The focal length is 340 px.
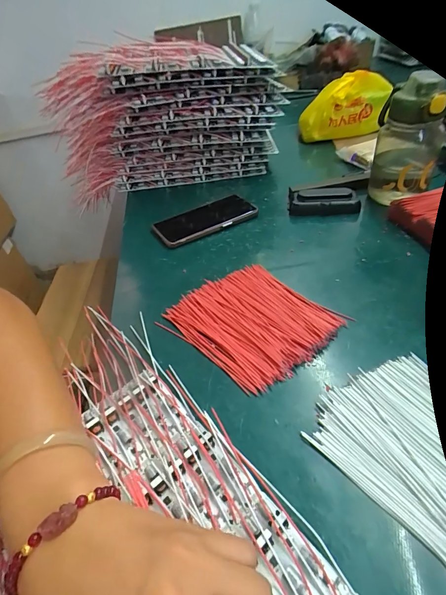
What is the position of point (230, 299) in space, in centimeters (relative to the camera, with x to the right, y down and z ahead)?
(0.9, 0.2, 38.7)

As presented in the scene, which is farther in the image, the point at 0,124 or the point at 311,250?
the point at 0,124

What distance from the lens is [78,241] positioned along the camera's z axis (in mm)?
1575

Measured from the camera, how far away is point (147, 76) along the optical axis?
541 mm

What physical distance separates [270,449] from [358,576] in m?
0.093

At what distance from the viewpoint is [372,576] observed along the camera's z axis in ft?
0.679

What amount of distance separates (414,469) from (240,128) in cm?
57.6

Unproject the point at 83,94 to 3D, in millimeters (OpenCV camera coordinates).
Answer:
(-234, -340, 565)

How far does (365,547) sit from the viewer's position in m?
0.218

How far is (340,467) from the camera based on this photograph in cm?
25.4

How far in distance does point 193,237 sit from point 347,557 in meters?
0.410

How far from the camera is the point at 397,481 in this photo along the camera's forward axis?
0.789 feet

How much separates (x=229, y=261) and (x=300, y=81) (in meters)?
0.849

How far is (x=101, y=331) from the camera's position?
383 mm

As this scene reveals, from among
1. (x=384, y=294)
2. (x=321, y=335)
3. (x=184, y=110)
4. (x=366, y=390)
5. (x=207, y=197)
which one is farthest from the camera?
(x=207, y=197)

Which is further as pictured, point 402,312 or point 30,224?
point 30,224

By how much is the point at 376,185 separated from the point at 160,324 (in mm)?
417

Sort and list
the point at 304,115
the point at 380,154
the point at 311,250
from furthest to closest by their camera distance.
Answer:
the point at 304,115 > the point at 380,154 > the point at 311,250

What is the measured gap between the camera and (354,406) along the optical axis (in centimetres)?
28.2

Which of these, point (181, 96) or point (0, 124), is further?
point (0, 124)

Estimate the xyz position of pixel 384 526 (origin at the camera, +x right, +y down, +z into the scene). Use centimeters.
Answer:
(10.8, 15.3, 22.4)

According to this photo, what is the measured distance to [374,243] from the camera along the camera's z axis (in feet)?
1.514

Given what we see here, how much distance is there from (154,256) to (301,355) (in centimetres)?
26.6
